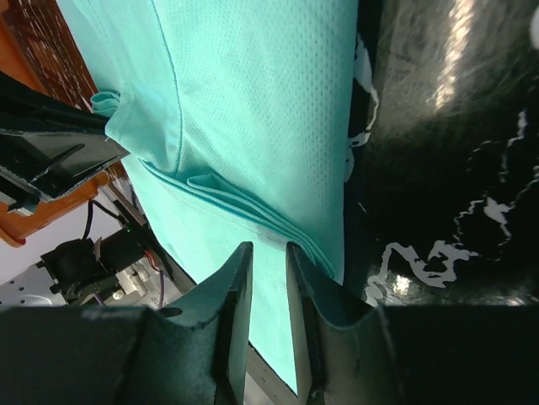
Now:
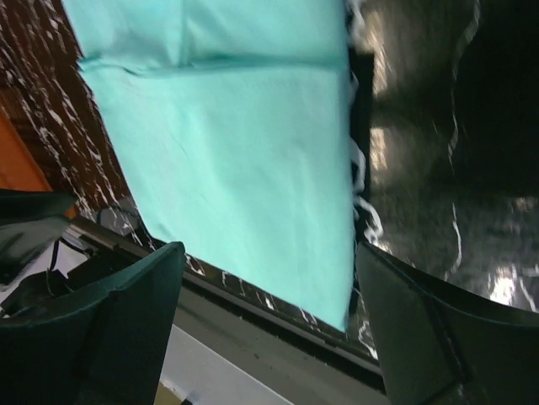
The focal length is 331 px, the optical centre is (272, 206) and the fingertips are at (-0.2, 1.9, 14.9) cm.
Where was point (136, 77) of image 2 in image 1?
[139, 160]
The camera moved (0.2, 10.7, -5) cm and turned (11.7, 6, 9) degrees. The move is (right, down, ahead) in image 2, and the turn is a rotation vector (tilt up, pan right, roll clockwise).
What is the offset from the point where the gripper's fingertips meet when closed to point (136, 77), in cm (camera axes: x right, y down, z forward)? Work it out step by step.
In image 1: (139, 160)
Lens distortion: small
With the camera's turn undone = (139, 160) rotated by (-11.7, -6, -9) degrees = (97, 252)
Disparity in y = 252 − 77 = 175 px
Pixels from centre = 252 − 206 = 46 px
Depth = (focal length × move down − pixels from centre × move ahead) ÷ disparity = (331 × 10.7 − 46 × (-5)) ÷ 175 = (3541.7 − (-230)) ÷ 175 = 3771.7 ÷ 175 = 21.6 cm
Right of the camera = (x − centre x) × depth ÷ focal length = (136 − 272) × 21.6 ÷ 331 = -8.9 cm
Down from the camera = (y − centre y) × depth ÷ focal length = (77 − 206) × 21.6 ÷ 331 = -8.4 cm
Offset = (right, down, depth) − fingertips = (-8.9, -8.4, 21.6) − (-0.2, 1.9, 14.9) = (-8.7, -10.3, 6.7) cm
Is that point where the fingertips would close? no
